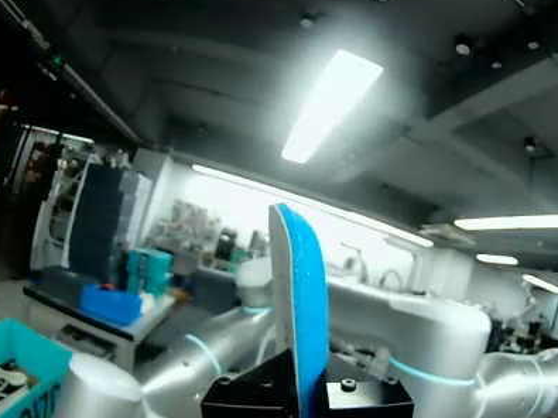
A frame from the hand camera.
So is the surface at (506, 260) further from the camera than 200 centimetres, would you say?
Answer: Yes.
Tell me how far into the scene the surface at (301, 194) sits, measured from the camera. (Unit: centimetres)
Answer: 528.3 centimetres.
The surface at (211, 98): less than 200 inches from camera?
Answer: Yes.
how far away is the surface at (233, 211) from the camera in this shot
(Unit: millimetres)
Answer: 5334 millimetres.
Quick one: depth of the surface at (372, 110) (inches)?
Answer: 120.3 inches.
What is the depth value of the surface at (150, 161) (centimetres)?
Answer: 536.7 centimetres.
